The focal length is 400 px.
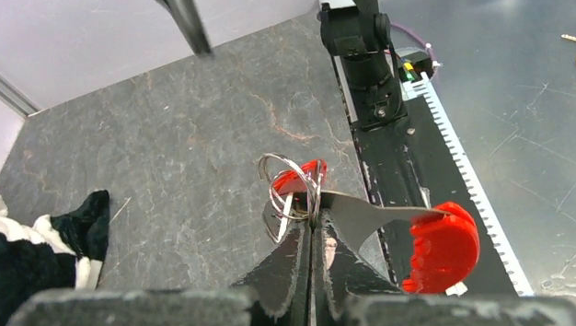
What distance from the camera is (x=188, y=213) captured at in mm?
594

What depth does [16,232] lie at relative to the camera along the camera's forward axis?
1.705ft

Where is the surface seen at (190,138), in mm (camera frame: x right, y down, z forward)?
(-165, -42, 696)

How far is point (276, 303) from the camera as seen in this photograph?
69 millimetres

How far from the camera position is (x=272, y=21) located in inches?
33.62

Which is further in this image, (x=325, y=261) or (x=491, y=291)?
(x=491, y=291)

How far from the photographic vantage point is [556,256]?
1.238 feet

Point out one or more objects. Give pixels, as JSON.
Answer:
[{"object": "keyring", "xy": [288, 178]}]

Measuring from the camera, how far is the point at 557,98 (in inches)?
19.11

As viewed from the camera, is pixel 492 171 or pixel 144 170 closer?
pixel 492 171

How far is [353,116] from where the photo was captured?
0.590 metres

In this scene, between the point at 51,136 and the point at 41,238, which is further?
the point at 51,136

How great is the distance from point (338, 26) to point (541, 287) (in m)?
0.376

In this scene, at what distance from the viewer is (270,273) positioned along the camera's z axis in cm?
8.8

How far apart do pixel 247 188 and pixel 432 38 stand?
0.384 meters

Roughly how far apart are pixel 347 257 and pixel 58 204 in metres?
0.739

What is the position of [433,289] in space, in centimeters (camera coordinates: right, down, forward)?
(6.5, 5.7, 17.3)

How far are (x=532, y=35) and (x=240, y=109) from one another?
47.4 cm
